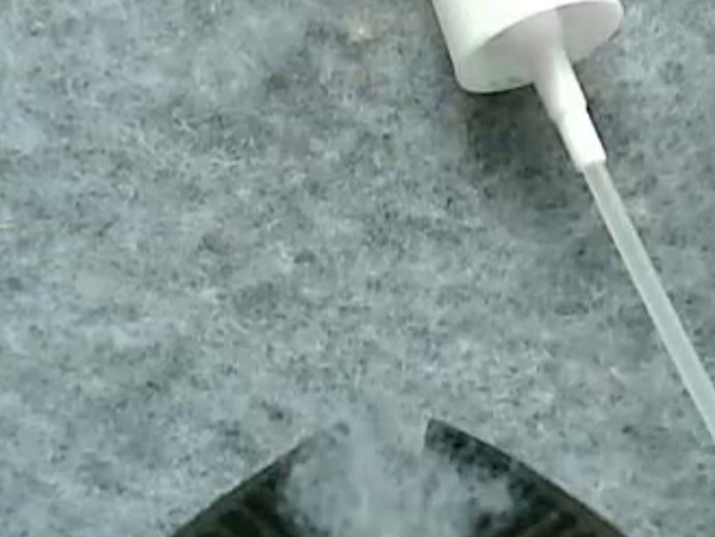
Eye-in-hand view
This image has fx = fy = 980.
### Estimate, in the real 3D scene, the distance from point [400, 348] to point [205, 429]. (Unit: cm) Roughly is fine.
Looks like 3 centimetres.

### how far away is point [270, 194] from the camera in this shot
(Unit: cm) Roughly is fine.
Around 14 centimetres.

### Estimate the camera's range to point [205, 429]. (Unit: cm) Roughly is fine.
I'd estimate 14 centimetres.

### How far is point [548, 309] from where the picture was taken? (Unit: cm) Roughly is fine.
14 centimetres from the camera.

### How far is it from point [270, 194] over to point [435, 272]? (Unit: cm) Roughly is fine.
About 3 centimetres apart.

